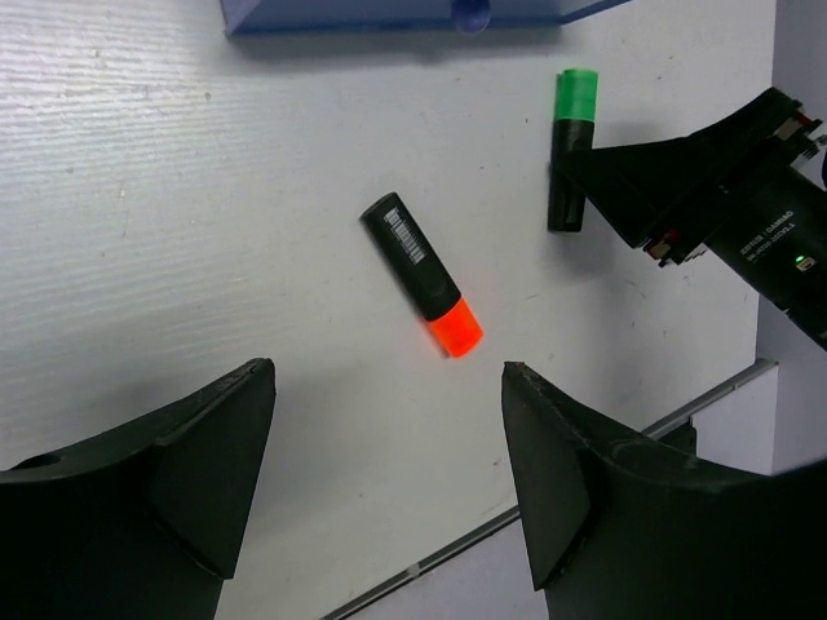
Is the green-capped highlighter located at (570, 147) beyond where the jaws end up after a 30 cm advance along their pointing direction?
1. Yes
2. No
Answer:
2. No
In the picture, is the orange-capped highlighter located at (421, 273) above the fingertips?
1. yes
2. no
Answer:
1. yes
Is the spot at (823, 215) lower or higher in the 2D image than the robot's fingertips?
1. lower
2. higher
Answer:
2. higher
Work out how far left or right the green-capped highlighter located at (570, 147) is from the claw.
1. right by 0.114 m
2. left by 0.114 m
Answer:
1. right by 0.114 m
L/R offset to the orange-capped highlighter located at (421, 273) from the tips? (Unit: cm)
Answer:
right by 1.5 cm
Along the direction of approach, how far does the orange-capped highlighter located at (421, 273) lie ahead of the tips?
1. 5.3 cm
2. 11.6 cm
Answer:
2. 11.6 cm
